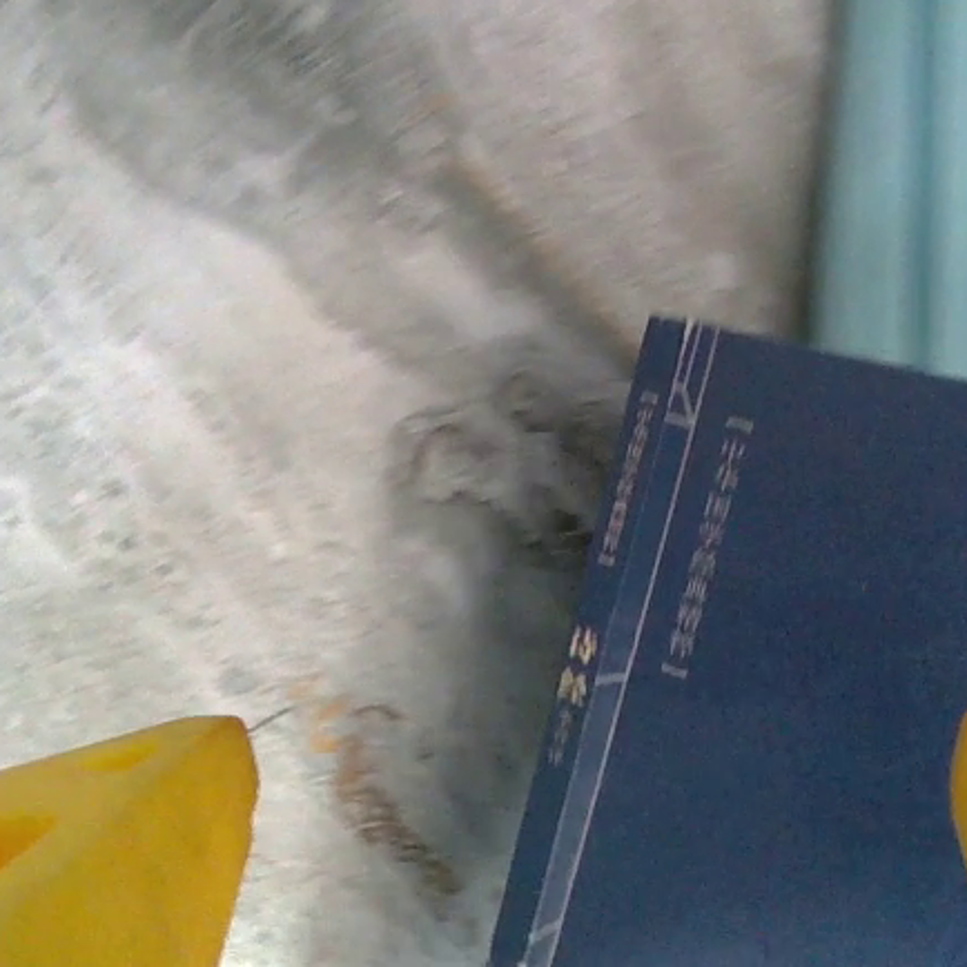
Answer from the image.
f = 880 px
Query: If the book located at (847, 553) slid a bit leftward in the camera's view, would the room between it and the gripper become larger or smaller? Answer in JSON.
Result: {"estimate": "smaller"}
Query: From the camera's view, which side of the gripper is the book located at (847, 553) on, right or left? Answer in JSON.
Result: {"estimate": "right"}
